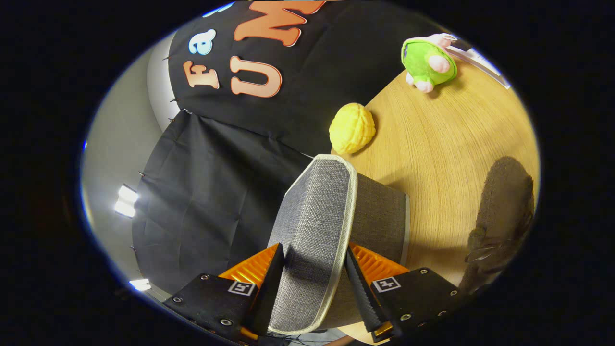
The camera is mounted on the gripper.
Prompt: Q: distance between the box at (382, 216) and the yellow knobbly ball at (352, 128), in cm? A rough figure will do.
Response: 30 cm

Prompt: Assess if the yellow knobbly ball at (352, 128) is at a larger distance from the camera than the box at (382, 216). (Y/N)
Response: Y

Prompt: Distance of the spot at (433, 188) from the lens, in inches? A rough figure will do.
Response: 8 in

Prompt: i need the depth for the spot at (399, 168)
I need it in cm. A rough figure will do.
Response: 29 cm

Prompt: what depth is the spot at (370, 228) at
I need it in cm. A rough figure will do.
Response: 18 cm

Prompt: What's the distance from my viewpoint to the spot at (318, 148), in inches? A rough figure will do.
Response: 41 in

